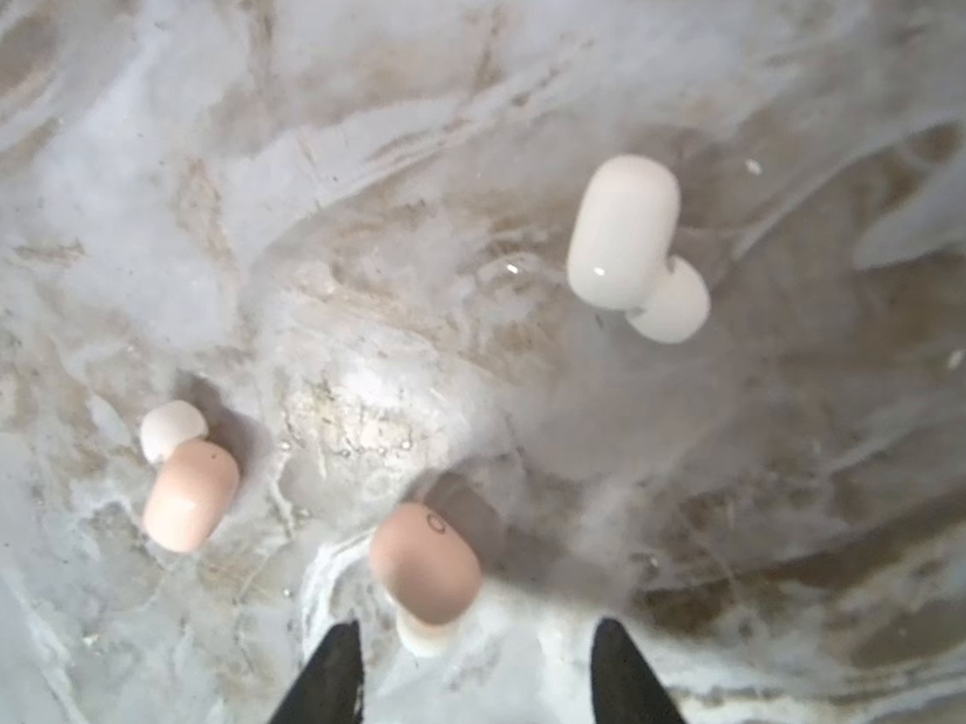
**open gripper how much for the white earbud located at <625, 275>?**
Maybe 1.6 cm.

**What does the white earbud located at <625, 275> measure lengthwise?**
Around 2.6 cm long.

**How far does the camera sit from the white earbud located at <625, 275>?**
It's about 8.5 cm away.

